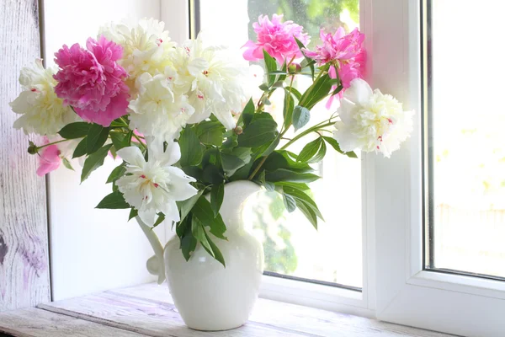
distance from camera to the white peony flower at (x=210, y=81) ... 4.2 feet
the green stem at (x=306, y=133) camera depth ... 4.6 feet
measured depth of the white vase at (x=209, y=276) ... 4.6 feet
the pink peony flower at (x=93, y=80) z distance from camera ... 4.0 feet
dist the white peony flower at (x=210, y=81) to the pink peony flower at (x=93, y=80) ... 0.5 feet
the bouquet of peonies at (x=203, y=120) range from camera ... 4.4 feet
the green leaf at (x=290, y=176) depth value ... 4.5 feet
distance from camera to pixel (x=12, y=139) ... 5.2 feet
